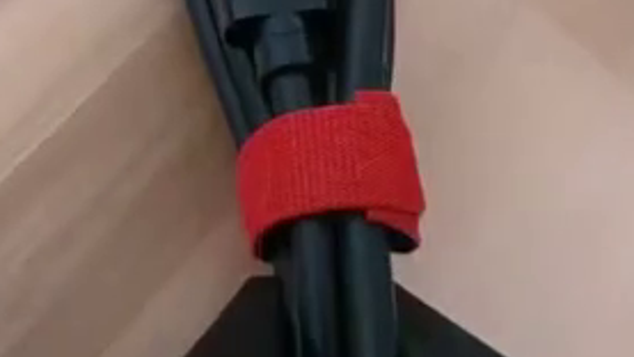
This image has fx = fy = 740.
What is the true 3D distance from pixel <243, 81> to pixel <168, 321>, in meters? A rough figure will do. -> 0.04 meters
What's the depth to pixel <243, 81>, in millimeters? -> 97 millimeters
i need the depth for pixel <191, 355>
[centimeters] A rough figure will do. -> 8 centimeters
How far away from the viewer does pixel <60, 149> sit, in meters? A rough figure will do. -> 0.11 meters
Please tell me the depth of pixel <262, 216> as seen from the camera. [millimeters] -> 88 millimeters
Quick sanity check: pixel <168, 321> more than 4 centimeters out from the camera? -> yes
